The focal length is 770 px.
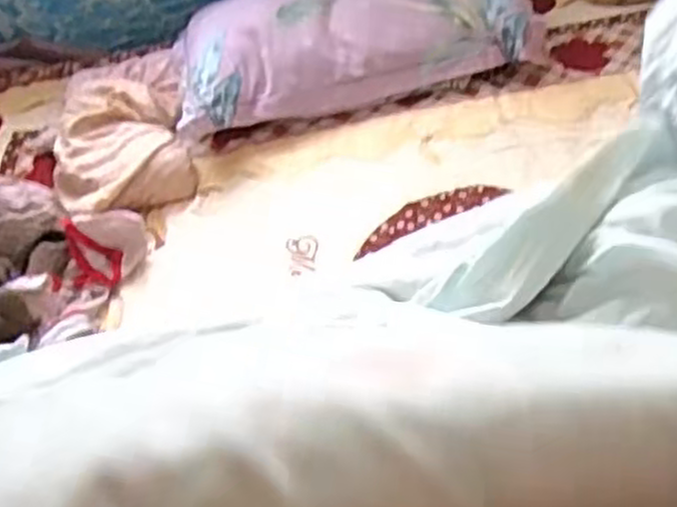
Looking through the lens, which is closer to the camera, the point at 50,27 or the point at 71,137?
the point at 71,137

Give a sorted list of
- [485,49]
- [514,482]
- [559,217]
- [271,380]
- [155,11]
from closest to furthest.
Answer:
[514,482] < [271,380] < [559,217] < [485,49] < [155,11]

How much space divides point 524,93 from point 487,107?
0.080 m

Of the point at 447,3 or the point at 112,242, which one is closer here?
the point at 112,242

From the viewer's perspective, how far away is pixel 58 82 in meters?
1.774

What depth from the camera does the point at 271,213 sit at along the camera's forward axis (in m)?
1.369

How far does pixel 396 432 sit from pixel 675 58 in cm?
82.3

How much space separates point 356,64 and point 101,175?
52.0 centimetres

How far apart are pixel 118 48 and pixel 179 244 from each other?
0.770 meters

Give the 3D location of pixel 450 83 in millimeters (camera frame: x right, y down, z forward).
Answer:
(217, -331, 1471)

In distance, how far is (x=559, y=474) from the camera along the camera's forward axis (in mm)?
354

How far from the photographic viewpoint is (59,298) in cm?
128.8

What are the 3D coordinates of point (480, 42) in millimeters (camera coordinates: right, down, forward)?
(275, -410, 1457)

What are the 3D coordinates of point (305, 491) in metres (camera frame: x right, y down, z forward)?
(-0.013, 0.099, 0.336)

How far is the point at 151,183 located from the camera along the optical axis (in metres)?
1.421

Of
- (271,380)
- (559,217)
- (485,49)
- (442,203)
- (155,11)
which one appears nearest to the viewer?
(271,380)

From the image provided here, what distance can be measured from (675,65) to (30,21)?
1500 mm

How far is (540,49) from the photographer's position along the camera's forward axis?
1454mm

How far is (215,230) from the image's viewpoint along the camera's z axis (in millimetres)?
1380

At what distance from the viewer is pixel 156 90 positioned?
62.43 inches

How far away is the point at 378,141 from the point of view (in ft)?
4.713

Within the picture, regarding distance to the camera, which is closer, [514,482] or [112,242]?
[514,482]

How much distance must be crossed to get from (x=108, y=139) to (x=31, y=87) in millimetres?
410
